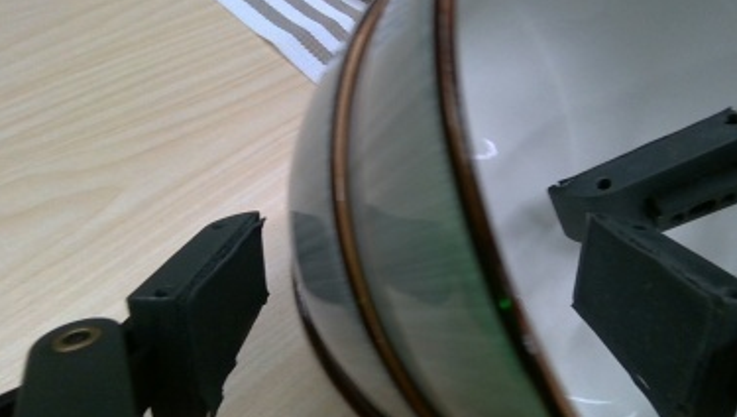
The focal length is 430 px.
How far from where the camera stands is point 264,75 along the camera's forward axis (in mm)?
241

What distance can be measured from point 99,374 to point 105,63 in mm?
222

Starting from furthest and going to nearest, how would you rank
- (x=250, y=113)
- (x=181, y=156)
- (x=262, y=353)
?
(x=250, y=113)
(x=181, y=156)
(x=262, y=353)

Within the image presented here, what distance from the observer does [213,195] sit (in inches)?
7.49

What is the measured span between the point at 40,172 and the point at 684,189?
228 mm

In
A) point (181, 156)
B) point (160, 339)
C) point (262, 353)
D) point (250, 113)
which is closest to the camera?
point (160, 339)

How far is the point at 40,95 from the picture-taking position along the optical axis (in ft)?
0.692

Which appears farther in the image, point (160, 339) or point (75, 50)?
point (75, 50)

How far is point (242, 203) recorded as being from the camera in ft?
0.621

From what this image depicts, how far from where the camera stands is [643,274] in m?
0.068

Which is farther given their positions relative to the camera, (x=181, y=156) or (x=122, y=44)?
(x=122, y=44)

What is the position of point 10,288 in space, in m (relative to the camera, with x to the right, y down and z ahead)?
(-0.128, 0.029, 0.156)

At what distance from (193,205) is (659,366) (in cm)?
17.3

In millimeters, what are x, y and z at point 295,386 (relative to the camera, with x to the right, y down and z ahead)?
(-25, 62, 148)

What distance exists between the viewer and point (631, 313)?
71 millimetres

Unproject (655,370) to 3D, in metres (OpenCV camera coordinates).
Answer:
(0.046, 0.026, 0.066)

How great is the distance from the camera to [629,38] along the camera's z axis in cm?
11.7

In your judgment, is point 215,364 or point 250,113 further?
point 250,113

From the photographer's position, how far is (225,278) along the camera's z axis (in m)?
0.084

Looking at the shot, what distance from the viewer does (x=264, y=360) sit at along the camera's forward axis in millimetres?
152

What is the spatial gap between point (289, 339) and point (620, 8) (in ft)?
0.485

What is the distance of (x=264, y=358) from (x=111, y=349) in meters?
0.093

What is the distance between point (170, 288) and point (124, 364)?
15 millimetres
